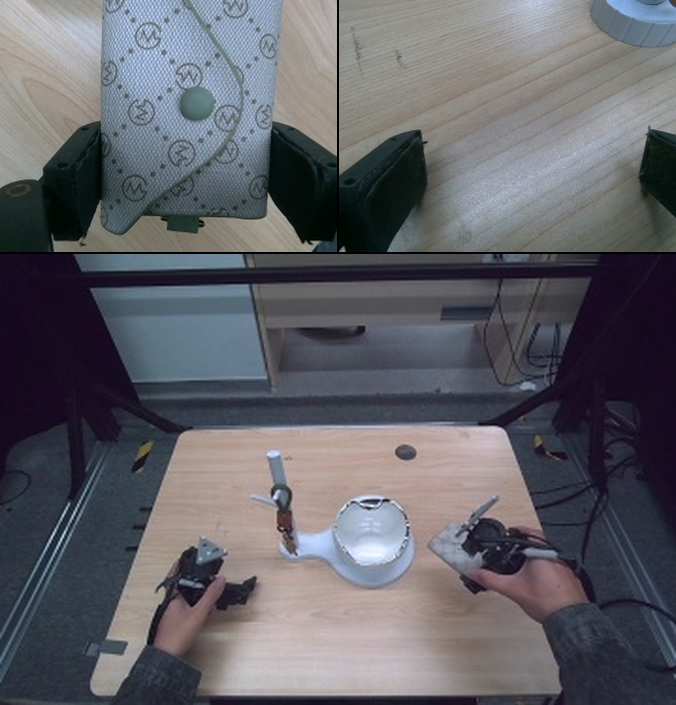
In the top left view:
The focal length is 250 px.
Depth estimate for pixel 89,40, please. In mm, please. 180 mm
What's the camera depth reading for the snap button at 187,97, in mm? 78 mm
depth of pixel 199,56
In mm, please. 77 mm
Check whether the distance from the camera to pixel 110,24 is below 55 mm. no
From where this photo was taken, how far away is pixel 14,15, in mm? 169 mm
